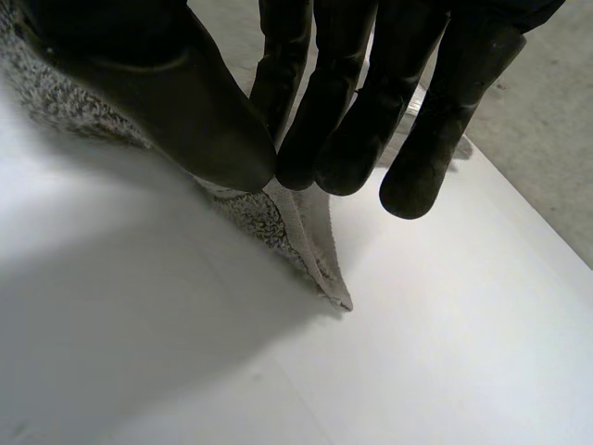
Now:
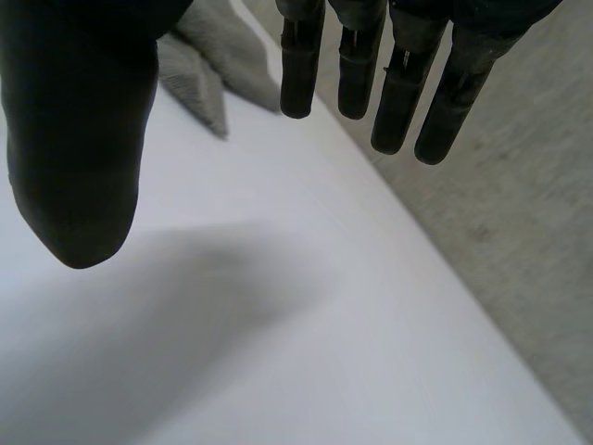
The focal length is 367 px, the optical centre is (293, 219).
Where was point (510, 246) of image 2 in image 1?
[527, 96]
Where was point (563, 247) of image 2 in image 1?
[587, 86]
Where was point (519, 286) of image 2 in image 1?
[537, 139]
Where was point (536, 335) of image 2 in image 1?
[556, 187]
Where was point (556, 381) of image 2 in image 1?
[576, 231]
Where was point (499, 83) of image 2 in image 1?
out of view
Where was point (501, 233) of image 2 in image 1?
[517, 84]
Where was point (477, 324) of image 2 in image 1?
[494, 180]
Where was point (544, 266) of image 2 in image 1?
[564, 111]
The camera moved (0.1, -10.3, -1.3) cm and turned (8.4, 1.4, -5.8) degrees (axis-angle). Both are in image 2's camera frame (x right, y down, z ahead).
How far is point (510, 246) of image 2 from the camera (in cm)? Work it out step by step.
In image 1: (527, 96)
Lens distortion: small
With the camera's turn undone = (527, 96) rotated by (-8.4, -1.4, 5.8) degrees = (515, 177)
Parallax in y = 177 − 246 = -69 px
Pixels from centre = 177 − 219 = -42 px
Depth = (focal length × move down − pixels from centre × move ahead) ÷ parallax = (367 × (-10.3) − (-42) × (-1.3)) ÷ (-69) = (-3780.1 − 54.6) ÷ (-69) = -3834.7 ÷ (-69) = 55.6 cm
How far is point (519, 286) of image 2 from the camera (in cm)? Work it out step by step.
In image 1: (537, 139)
Lens distortion: small
With the camera's turn undone = (537, 139) rotated by (-8.4, -1.4, 5.8) degrees = (524, 218)
Parallax in y = 218 − 286 = -68 px
Pixels from centre = 218 − 219 = -1 px
Depth = (focal length × move down − pixels from centre × move ahead) ÷ parallax = (367 × (-10.3) − (-1) × (-1.3)) ÷ (-68) = (-3780.1 − 1.3) ÷ (-68) = -3781.4 ÷ (-68) = 55.6 cm
